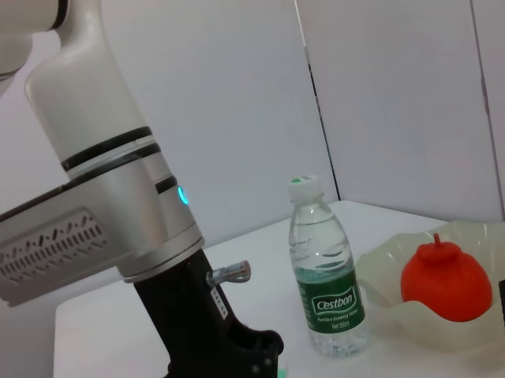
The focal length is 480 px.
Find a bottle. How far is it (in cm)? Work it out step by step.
Pixel: (328, 291)
Edge pixels: (303, 176), (343, 356)
Span in pixels = √((343 - 303)² + (356 - 176)²) = 184 px
Actual span ≈ 17.9 cm
Depth = focal length · actual span / span in pixels = 480 · 17.9 / 184 = 46.7 cm
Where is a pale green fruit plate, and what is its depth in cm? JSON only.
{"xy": [387, 264], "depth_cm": 55.5}
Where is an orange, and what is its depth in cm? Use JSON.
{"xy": [446, 276], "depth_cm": 47.4}
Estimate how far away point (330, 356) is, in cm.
47.2
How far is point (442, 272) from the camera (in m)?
0.48
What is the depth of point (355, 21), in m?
0.81
